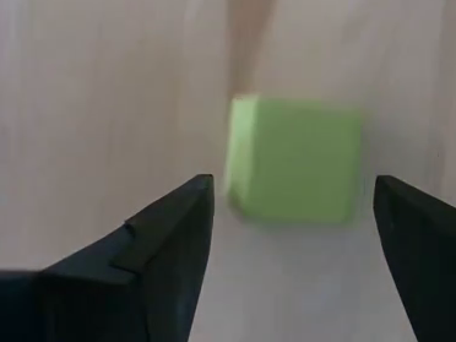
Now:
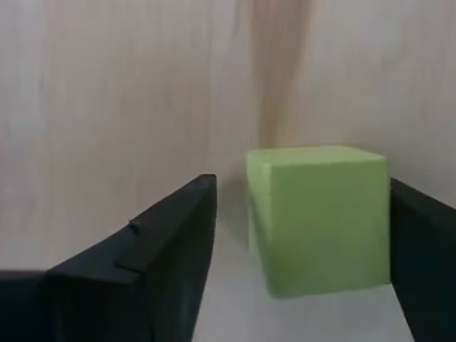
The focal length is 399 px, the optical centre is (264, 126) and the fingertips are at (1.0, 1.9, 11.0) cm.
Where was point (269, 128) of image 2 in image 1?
[238, 74]
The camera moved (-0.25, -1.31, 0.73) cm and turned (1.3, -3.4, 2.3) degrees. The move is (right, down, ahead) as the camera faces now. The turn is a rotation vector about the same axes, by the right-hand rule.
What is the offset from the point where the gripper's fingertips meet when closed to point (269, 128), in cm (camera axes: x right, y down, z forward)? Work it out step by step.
Match in image 1: (238, 74)
Lens distortion: small
Without the rotation = (238, 74) rotated by (-1.3, 3.4, -2.3) degrees = (260, 84)
Shift in y = 84 - 128 = -44 px
Pixels from centre = 84 - 126 = -42 px
Depth = (focal length * move down - pixels from centre * move ahead) / shift = (399 * (-1.31) - (-42) * 0.73) / (-44) = (-522.69 - (-30.66)) / (-44) = -492.03 / (-44) = 11.2 cm
Right of the camera = (x - centre x) * depth / focal length = (269 - 264) * 11.2 / 399 = 0.1 cm
Down from the camera = (y - centre y) * depth / focal length = (128 - 126) * 11.2 / 399 = 0.1 cm
Offset = (right, down, depth) - fingertips = (0.1, 0.1, 11.2) - (1.0, 1.9, 11.0) = (-0.9, -1.8, 0.2) cm
Between the fingers? maybe
